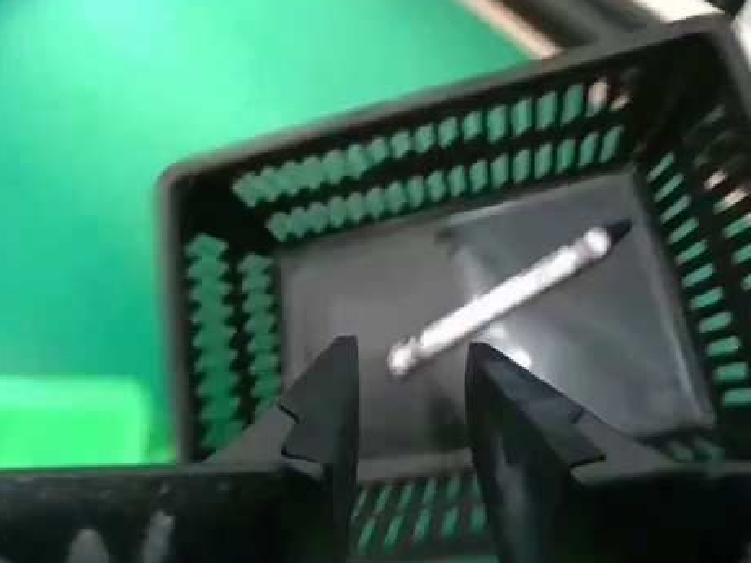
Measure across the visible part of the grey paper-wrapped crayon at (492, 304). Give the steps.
Real size ≈ 9.1 cm
Edges: (389, 366), (629, 223)
Size in the image = √((629 - 389)² + (366 - 223)²) = 279 px
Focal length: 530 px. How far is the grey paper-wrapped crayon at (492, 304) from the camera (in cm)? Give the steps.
Depth = focal length × real size / size in the image = 530 × 9.1 / 279 = 17.3 cm
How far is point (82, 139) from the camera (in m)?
0.240
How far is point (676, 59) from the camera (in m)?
0.135
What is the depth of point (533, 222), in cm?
17.8
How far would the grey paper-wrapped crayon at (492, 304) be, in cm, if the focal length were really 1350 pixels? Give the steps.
Depth = focal length × real size / size in the image = 1350 × 9.1 / 279 = 44.0 cm
